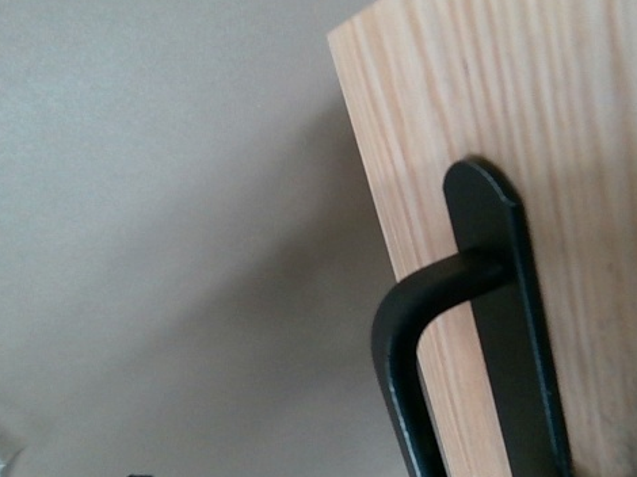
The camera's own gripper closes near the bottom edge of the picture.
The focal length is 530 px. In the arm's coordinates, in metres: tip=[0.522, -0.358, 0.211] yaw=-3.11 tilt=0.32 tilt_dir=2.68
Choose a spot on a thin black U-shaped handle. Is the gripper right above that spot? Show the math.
Thin black U-shaped handle: at (409, 366)
Where the gripper would land: (238, 280)
Offset right in the picture: about 0.021 m
Offset up in the picture: about 0.042 m, ignoring height (the point only appears below the landing spot because of the viewpoint)
Picture right, in the arm's axes = (cos(yaw), sin(yaw)) = (cos(-3.11), sin(-3.11)) = (-1.000, -0.032)
Picture up, in the arm's axes = (-sin(yaw), cos(yaw)) = (0.032, -1.000)
Move = offset right * picture right + offset up * picture up = 0.021 * (-1.000, -0.032) + 0.042 * (0.032, -1.000) = (-0.020, -0.043) m
Goal = tip + move = (0.522, -0.358) + (-0.020, -0.043) = (0.502, -0.401) m
Distance to move = sqrt((-0.020)^2 + (-0.043)^2) = 0.047 m
Lined up (within 0.02 m)? 0.047 >= 0.02, so no
